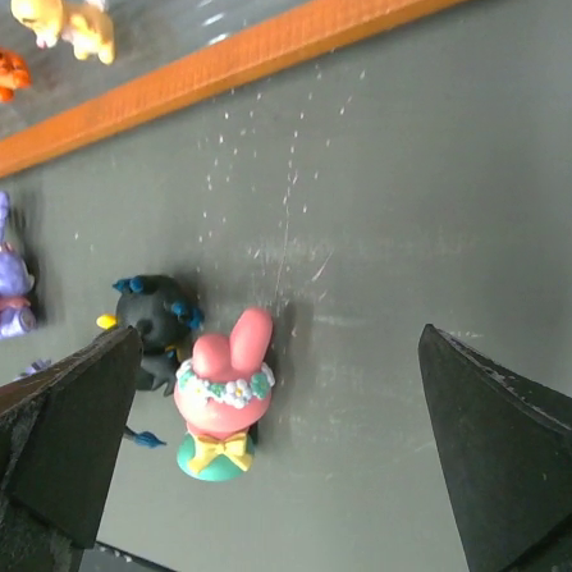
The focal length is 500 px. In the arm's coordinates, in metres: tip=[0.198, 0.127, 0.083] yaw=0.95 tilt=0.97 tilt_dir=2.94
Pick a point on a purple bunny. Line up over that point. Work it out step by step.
Purple bunny: at (3, 315)
Spot straight below the gripper: (372, 313)
Gap right in the picture ≈ -0.229 m
Gap up in the picture ≈ -0.012 m
Picture right, in the arm's axes = (cos(yaw), sin(yaw)) = (cos(0.95), sin(0.95)) = (0.582, 0.813)
Picture up, in the arm's axes = (-sin(yaw), cos(yaw)) = (-0.813, 0.582)
Move = gap right · picture right + gap up · picture up = -0.229 · (0.582, 0.813) + (-0.012) · (-0.813, 0.582) = (-0.124, -0.193) m
Goal = tip + move = (0.198, 0.127) + (-0.124, -0.193) = (0.074, -0.066) m
Length of the move = √((-0.124)² + (-0.193)²) = 0.229 m
Already lined up (within 0.02 m)? 0.229 ≥ 0.02, so no
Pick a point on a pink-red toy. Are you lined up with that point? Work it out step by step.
Pink-red toy: at (224, 383)
Spot straight below the gripper: (372, 313)
Gap right in the picture ≈ -0.054 m
Gap up in the picture ≈ -0.030 m
Picture right, in the arm's axes = (cos(yaw), sin(yaw)) = (cos(0.95), sin(0.95)) = (0.582, 0.813)
Picture up, in the arm's axes = (-sin(yaw), cos(yaw)) = (-0.813, 0.582)
Move = gap right · picture right + gap up · picture up = -0.054 · (0.582, 0.813) + (-0.030) · (-0.813, 0.582) = (-0.007, -0.061) m
Goal = tip + move = (0.198, 0.127) + (-0.007, -0.061) = (0.191, 0.066) m
Length of the move = √((-0.007)² + (-0.061)²) = 0.061 m
Lined up (within 0.02 m)? 0.061 ≥ 0.02, so no
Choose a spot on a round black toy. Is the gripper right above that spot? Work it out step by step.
Round black toy: at (154, 303)
Spot straight below the gripper: (372, 313)
Gap right in the picture ≈ -0.099 m
Gap up in the picture ≈ 0.001 m
Picture right, in the arm's axes = (cos(yaw), sin(yaw)) = (cos(0.95), sin(0.95)) = (0.582, 0.813)
Picture up, in the arm's axes = (-sin(yaw), cos(yaw)) = (-0.813, 0.582)
Move = gap right · picture right + gap up · picture up = -0.099 · (0.582, 0.813) + 0.001 · (-0.813, 0.582) = (-0.058, -0.080) m
Goal = tip + move = (0.198, 0.127) + (-0.058, -0.080) = (0.140, 0.047) m
Length of the move = √((-0.058)² + (-0.080)²) = 0.099 m
Lined up (within 0.02 m)? 0.099 ≥ 0.02, so no
